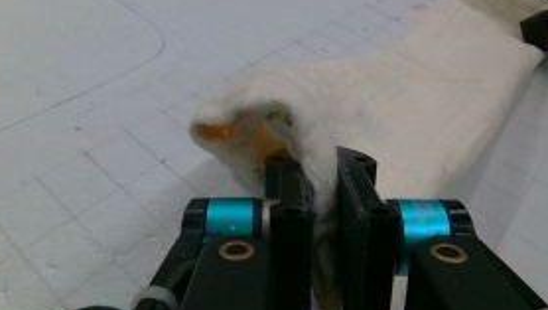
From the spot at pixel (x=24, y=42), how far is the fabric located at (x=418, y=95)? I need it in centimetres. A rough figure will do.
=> I get 20 cm.
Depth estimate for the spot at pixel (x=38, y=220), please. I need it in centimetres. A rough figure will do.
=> I'd estimate 15 cm.
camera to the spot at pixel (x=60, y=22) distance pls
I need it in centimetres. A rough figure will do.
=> It's 23 cm away.
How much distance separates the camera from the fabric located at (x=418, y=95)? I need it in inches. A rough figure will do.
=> 8 in from the camera.
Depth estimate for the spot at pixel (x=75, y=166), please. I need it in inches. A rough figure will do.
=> Approximately 7 in.
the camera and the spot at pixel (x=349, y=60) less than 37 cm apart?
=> Yep.
